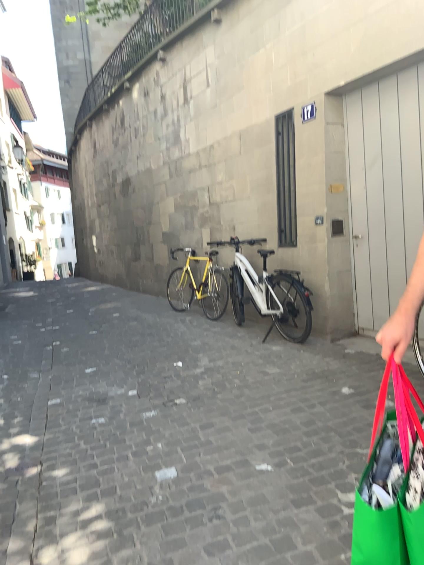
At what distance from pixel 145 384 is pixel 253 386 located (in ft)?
3.08

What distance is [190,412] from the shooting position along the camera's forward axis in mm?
3262

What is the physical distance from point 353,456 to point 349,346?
2.14 m

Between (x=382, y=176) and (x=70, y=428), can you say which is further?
(x=382, y=176)

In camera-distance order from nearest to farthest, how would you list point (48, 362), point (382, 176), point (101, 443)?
point (101, 443), point (382, 176), point (48, 362)

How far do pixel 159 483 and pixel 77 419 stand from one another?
1187 mm

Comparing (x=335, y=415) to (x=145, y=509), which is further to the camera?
(x=335, y=415)

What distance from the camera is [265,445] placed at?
8.74 feet

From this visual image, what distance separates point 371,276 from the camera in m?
4.55

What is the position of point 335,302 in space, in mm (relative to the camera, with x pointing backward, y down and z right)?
(-4707, 215, 1225)

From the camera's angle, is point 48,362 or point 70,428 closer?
point 70,428

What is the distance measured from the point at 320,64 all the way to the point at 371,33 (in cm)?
67

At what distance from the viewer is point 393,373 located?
1.35 m

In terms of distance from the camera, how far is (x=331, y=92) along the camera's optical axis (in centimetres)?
448

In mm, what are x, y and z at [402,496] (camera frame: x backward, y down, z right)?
(-1259, 576, 504)

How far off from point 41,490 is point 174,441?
0.77 m

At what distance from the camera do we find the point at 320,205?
460 centimetres

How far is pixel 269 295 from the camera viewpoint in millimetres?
4934

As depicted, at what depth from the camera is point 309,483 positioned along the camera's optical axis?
2.24 m

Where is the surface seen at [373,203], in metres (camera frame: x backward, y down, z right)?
(-4.39, -0.72, 1.49)

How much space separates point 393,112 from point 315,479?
3.15 meters

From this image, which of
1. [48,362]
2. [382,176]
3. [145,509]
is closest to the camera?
[145,509]

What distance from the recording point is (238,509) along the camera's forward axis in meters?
2.10
